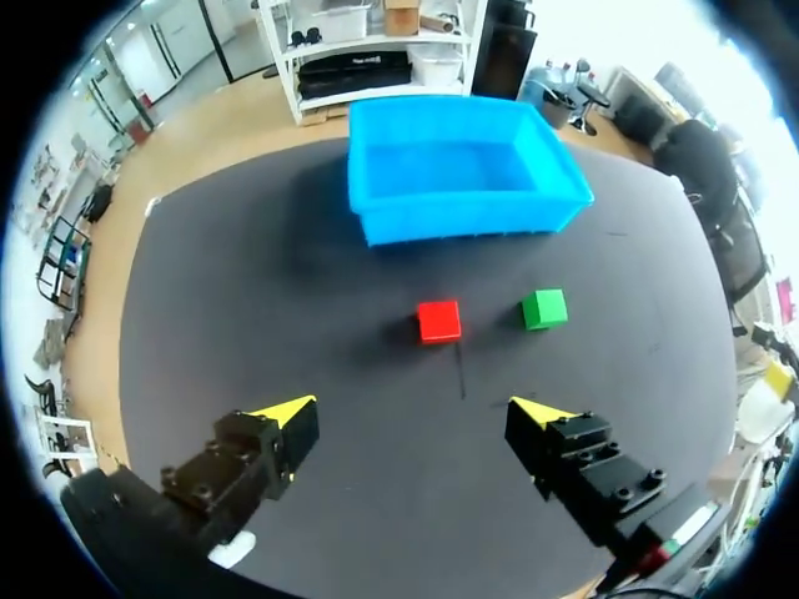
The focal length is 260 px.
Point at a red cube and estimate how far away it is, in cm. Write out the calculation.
Position in the image: (437, 320)
Endpoints: (437, 302), (440, 343)
Size in pixels = √((440 - 437)² + (343 - 302)²) = 41 px
True size ≈ 3.2 cm
Depth = focal length × true size / size in pixels = 260 × 3.2 / 41 = 20.3 cm
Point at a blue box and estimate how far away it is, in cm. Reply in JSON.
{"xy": [468, 224], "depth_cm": 23.0}
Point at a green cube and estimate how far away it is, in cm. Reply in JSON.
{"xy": [543, 308], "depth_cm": 20.4}
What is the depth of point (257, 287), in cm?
23.6
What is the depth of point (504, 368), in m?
0.22
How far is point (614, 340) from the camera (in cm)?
22.7
